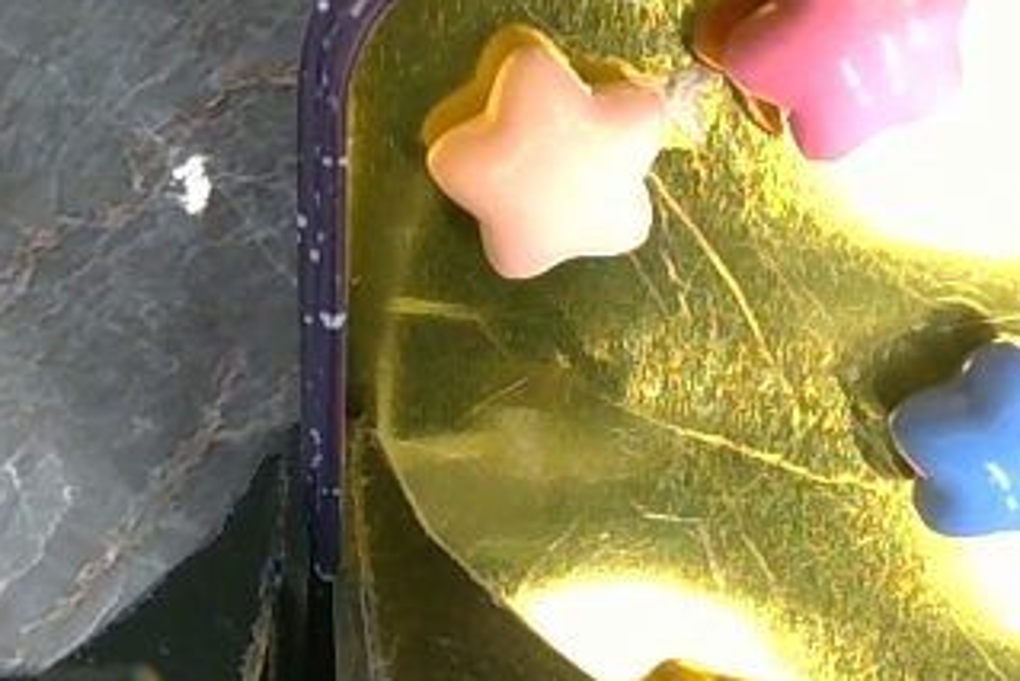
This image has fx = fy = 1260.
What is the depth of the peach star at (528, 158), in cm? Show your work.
True size ≈ 2.4 cm
Endpoints: (458, 124), (650, 218)
Size in pixels = √((650 − 458)² + (218 − 124)²) = 214 px
Depth = focal length × true size / size in pixels = 1260 × 2.4 / 214 = 14.1 cm
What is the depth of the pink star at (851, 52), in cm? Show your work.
True size ≈ 2.3 cm
Endpoints: (724, 49), (957, 56)
Size in pixels = √((957 − 724)² + (56 − 49)²) = 233 px
Depth = focal length × true size / size in pixels = 1260 × 2.3 / 233 = 12.4 cm
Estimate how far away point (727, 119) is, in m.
0.140
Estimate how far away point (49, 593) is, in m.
0.183
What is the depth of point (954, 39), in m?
0.124
